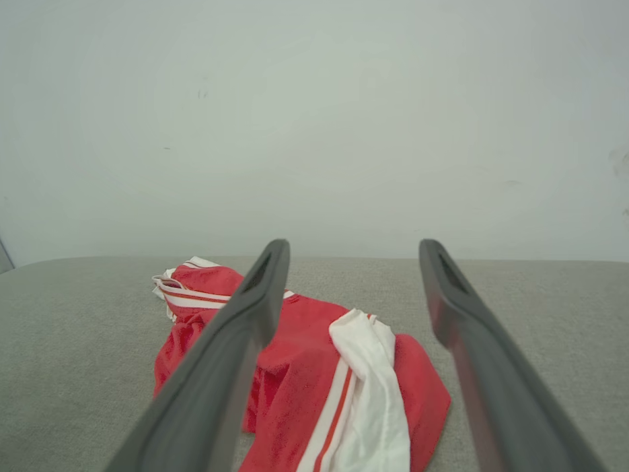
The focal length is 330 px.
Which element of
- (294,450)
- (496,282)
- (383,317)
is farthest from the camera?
(496,282)

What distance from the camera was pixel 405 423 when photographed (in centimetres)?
19.6

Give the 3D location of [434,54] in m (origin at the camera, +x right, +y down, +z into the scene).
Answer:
(0.187, -0.285, 0.491)

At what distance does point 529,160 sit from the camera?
0.507 meters

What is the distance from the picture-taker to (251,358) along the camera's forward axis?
7.9 centimetres

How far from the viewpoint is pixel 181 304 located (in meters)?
0.329

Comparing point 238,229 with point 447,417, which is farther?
point 238,229

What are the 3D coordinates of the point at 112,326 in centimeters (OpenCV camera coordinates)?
(-22.5, 10.1, 39.2)

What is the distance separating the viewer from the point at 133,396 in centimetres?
29.2

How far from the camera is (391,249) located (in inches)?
25.19

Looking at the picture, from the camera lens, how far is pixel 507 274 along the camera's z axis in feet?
1.291

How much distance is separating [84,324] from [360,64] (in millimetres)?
525

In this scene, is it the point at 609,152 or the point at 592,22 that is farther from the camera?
the point at 609,152

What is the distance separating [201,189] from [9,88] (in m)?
0.481

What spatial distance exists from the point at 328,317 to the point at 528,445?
24.9cm

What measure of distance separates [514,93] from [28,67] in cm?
94.0

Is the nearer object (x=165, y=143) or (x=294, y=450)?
(x=294, y=450)

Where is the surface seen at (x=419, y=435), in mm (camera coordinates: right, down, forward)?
(66, 126, 201)

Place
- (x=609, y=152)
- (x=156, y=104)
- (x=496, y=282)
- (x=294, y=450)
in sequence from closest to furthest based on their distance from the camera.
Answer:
(x=294, y=450), (x=496, y=282), (x=609, y=152), (x=156, y=104)

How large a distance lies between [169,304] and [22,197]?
0.800 m

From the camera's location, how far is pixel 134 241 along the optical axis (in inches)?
32.22

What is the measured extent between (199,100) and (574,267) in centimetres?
67.1

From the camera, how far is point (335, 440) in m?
0.192
